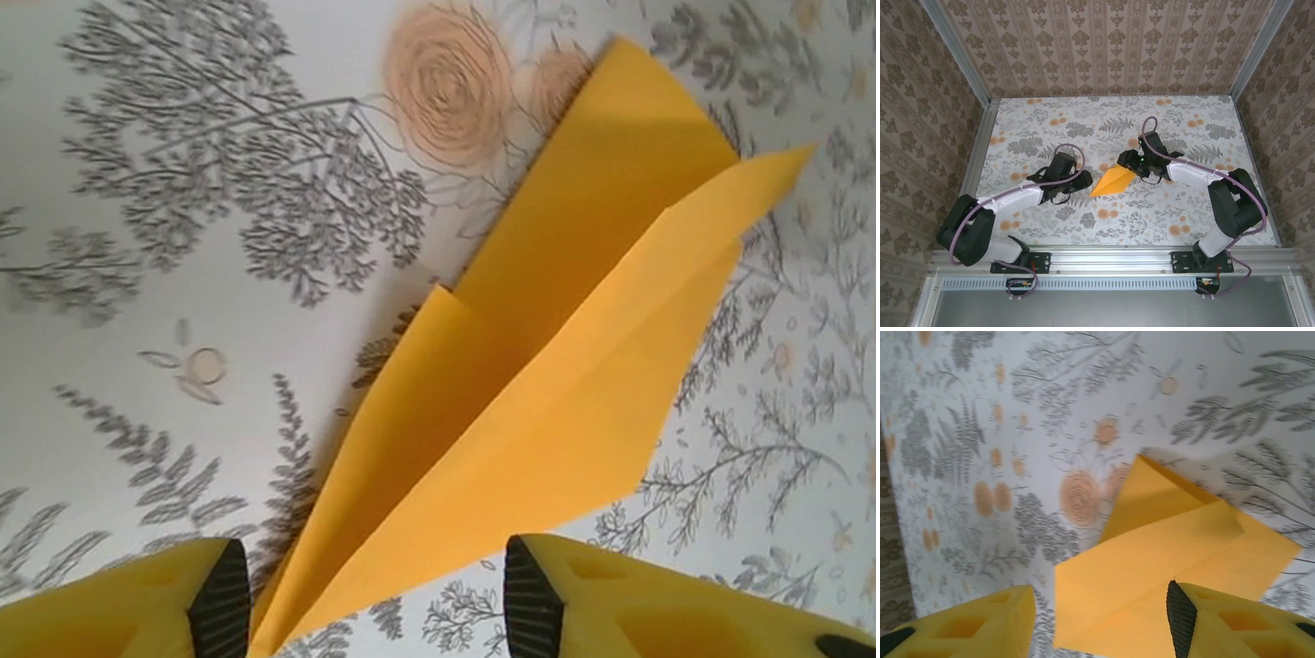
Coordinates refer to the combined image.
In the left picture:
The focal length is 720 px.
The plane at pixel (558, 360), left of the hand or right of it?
right

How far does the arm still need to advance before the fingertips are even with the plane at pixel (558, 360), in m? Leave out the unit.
0.085

